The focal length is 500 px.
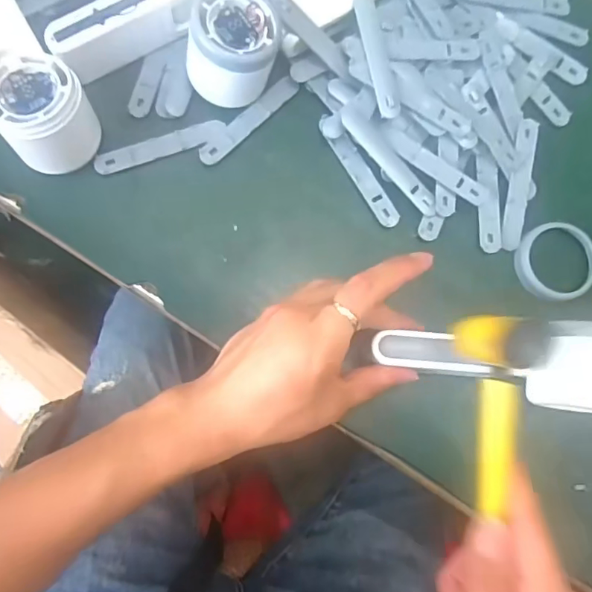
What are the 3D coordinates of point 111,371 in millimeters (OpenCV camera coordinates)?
(-180, 74, 475)

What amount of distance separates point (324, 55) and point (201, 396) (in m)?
0.26

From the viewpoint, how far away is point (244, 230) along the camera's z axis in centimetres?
36.0

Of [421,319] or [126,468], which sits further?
[421,319]

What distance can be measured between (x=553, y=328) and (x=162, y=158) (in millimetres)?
290

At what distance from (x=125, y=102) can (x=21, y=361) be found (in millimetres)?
316

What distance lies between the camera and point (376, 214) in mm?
371

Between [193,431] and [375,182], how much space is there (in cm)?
21.7

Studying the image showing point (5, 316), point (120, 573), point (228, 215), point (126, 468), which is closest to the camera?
point (126, 468)

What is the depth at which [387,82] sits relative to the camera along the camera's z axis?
365 mm

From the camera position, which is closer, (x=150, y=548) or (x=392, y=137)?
(x=392, y=137)

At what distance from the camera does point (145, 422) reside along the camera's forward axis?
29.3cm

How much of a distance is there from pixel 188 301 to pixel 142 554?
9.52 inches

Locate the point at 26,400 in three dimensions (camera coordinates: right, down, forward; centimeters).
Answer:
(-30.0, 11.7, 53.6)

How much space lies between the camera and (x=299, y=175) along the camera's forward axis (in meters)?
0.37

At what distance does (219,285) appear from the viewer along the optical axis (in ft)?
1.16

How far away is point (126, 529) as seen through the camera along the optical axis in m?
0.42

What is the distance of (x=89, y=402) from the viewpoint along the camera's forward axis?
472 millimetres

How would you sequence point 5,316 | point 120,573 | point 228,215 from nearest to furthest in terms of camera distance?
point 228,215
point 120,573
point 5,316

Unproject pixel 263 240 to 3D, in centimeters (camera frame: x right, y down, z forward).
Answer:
(-2.5, -3.8, 36.0)

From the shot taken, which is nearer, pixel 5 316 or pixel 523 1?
pixel 523 1

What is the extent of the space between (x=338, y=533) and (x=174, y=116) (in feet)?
1.47

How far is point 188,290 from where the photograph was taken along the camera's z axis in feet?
1.15
